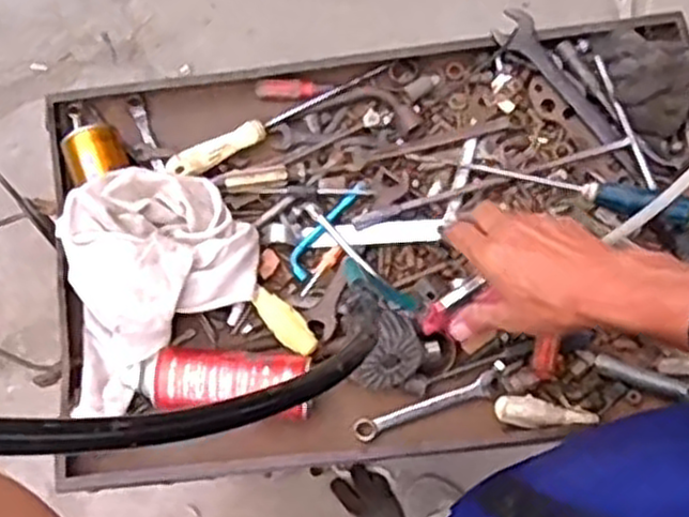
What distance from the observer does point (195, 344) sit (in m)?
0.799

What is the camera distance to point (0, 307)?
1.488 metres

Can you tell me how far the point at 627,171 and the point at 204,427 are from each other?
638mm

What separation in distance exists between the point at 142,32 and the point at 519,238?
1.164 m

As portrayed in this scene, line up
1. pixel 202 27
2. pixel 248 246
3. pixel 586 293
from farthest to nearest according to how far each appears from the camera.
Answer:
pixel 202 27 > pixel 248 246 > pixel 586 293

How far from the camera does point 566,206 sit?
0.814m

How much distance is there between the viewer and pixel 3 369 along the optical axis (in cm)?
148.5

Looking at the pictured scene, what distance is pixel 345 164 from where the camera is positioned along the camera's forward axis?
2.662ft

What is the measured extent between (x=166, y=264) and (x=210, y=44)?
92.1 cm

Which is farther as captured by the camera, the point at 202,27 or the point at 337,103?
the point at 202,27

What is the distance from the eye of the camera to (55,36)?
1.586 m

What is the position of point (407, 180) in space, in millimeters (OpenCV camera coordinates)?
(61, -76, 810)

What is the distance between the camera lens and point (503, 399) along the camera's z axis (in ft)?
2.434

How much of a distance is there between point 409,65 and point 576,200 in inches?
8.36

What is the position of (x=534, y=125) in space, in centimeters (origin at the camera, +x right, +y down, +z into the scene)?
(18.7, -13.1, 82.5)

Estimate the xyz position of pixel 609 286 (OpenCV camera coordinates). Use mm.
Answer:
(173, 18, 552)

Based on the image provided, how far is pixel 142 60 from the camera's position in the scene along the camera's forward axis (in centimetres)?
156.8

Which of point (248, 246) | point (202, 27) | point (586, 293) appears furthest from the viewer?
point (202, 27)

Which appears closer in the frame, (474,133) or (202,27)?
(474,133)

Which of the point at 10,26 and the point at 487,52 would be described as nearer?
the point at 487,52

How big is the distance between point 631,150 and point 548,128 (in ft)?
0.263

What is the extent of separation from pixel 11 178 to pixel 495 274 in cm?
118.8

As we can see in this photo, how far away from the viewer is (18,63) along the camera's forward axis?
62.17 inches
